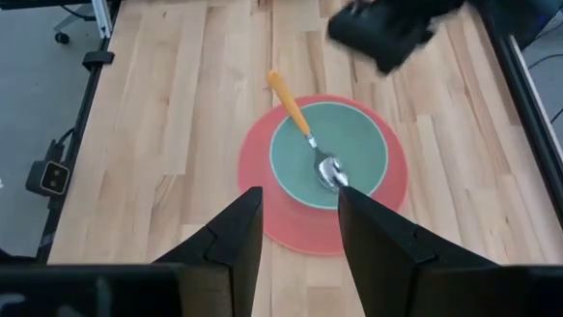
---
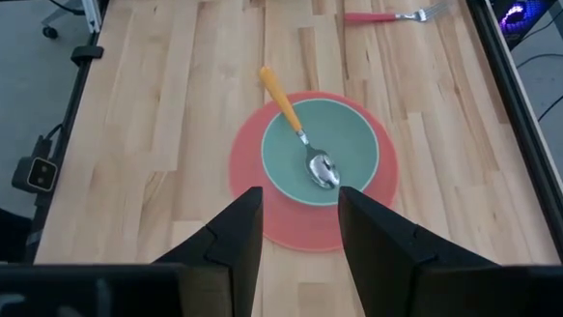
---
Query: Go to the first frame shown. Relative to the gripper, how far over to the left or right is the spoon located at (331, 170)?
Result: right: 6.7 cm
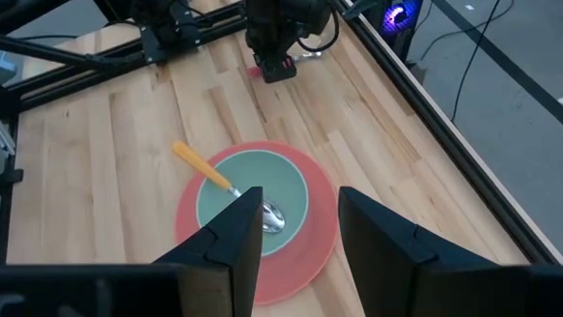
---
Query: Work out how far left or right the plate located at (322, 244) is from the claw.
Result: right: 5.5 cm
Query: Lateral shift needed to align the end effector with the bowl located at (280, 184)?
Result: left: 0.4 cm
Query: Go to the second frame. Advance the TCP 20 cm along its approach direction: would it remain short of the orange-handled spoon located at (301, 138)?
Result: yep
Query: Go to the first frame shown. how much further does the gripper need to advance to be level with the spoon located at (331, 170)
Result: approx. 30.5 cm
